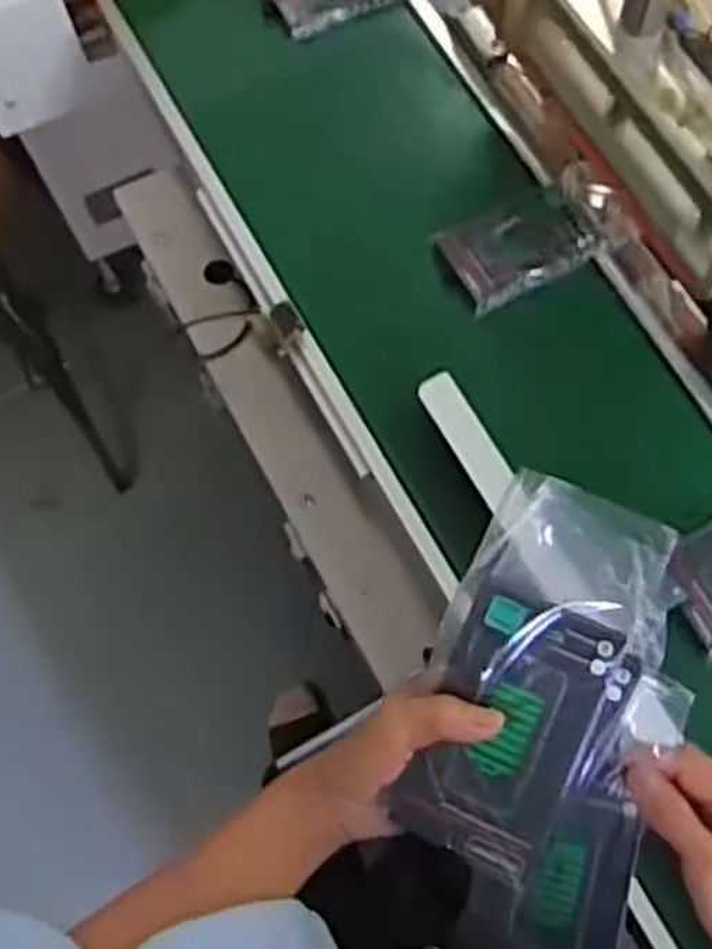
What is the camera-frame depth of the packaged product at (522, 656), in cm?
49.0
